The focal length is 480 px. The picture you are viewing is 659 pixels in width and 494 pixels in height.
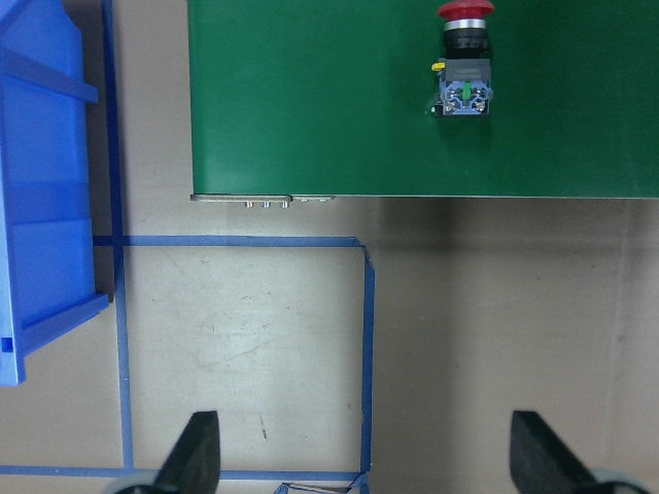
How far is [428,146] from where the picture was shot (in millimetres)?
372

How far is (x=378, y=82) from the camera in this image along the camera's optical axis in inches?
14.45

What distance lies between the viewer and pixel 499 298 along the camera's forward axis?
1.507ft

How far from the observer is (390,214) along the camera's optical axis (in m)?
0.45

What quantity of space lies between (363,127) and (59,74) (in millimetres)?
243

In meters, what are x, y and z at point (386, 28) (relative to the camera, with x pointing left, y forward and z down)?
(-0.041, 0.362, -0.167)

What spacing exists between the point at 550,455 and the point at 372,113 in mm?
297

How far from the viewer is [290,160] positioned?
0.38m

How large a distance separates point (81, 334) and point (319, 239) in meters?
0.25

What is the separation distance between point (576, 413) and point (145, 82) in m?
0.52

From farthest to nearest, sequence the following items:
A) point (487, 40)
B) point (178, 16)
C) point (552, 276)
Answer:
point (552, 276) > point (178, 16) > point (487, 40)

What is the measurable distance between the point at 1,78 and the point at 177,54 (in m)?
0.16

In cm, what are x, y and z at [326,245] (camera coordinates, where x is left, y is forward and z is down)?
(0.5, 45.4, -0.3)

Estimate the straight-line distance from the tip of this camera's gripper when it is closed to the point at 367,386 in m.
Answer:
0.32

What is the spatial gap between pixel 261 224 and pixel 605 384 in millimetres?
372

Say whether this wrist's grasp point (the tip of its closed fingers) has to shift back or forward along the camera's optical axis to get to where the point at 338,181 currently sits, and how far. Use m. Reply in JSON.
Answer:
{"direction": "forward", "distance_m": 0.216}

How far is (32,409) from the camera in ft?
1.57

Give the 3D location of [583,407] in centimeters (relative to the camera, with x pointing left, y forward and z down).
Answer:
(-24.9, 47.3, 15.7)

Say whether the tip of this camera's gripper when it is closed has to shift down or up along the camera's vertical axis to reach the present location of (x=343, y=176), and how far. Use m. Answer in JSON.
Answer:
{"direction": "up", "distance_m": 0.114}

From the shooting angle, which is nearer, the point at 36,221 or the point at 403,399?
the point at 36,221

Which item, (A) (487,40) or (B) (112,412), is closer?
(A) (487,40)

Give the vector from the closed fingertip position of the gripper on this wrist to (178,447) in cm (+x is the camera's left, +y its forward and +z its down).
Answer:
(5.2, -3.8, -0.7)

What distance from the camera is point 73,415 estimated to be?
47.8 cm

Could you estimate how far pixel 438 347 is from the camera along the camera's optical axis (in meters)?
0.47

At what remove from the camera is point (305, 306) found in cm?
46.2

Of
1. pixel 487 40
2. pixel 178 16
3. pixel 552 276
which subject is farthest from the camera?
pixel 552 276
